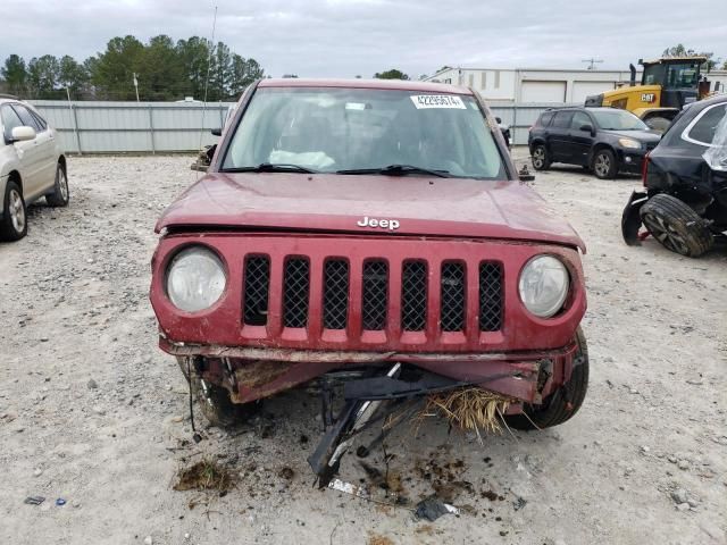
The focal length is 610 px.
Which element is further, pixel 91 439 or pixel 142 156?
pixel 142 156

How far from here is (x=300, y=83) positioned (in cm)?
391

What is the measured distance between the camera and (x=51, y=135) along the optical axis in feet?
30.8

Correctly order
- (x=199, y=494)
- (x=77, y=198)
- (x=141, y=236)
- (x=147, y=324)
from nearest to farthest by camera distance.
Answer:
(x=199, y=494) < (x=147, y=324) < (x=141, y=236) < (x=77, y=198)

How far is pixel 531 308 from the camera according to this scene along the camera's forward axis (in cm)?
237

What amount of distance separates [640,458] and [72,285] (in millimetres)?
5094

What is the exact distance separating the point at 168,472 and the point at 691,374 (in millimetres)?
3378

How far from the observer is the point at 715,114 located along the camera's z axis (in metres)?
6.90

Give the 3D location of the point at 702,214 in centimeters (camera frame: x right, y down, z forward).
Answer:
(385, -66, 697)

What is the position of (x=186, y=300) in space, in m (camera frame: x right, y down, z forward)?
(-0.67, 0.11, 2.34)

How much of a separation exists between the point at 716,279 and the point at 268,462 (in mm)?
5355

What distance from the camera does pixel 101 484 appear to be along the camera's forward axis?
2857mm

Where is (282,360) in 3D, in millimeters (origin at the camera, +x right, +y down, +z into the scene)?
(-305, 330, 2303)

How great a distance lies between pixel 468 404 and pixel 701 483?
4.27 ft

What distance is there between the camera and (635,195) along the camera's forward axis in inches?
309

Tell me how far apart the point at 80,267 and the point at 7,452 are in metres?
3.72

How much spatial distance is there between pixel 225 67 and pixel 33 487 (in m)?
70.2

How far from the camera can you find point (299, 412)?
3.49 metres

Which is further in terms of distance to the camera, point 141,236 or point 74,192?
point 74,192

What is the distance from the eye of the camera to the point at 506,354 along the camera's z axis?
2.35 meters

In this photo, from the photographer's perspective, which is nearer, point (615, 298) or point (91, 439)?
point (91, 439)

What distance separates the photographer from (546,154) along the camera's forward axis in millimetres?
16031

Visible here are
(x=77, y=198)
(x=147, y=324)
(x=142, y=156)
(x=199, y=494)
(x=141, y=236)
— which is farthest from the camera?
(x=142, y=156)
